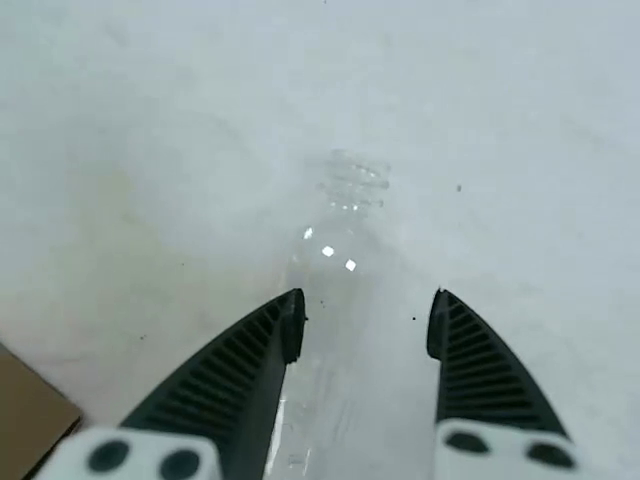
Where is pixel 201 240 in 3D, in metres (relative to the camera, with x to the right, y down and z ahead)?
(-0.048, 0.000, 0.170)

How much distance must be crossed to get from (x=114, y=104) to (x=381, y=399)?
0.492ft

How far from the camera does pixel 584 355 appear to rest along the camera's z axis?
168 mm

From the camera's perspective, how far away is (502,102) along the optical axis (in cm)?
14.3

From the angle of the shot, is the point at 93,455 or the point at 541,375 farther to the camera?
the point at 541,375

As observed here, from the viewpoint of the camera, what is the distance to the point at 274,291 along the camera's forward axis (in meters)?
0.173

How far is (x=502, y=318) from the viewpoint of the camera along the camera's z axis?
166 mm

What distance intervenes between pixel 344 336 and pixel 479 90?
100 mm

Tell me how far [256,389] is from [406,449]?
4.70 inches

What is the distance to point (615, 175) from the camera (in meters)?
0.146

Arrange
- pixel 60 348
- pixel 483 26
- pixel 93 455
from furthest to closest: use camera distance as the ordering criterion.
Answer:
pixel 60 348
pixel 483 26
pixel 93 455

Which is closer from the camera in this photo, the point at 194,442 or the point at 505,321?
the point at 194,442

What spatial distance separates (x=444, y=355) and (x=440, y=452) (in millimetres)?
31

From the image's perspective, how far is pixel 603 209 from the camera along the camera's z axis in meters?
0.150

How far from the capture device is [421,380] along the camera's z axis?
0.178 metres

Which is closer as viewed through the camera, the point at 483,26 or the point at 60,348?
the point at 483,26

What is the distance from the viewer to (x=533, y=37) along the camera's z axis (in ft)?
0.449

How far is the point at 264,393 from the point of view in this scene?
0.103 m

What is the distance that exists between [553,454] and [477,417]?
14 mm

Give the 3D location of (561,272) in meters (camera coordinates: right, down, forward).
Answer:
(0.082, 0.011, 0.158)

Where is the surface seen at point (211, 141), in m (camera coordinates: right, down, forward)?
(-0.041, -0.035, 0.158)

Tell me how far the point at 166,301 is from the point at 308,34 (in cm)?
11.3

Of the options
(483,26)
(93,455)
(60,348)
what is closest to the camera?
(93,455)
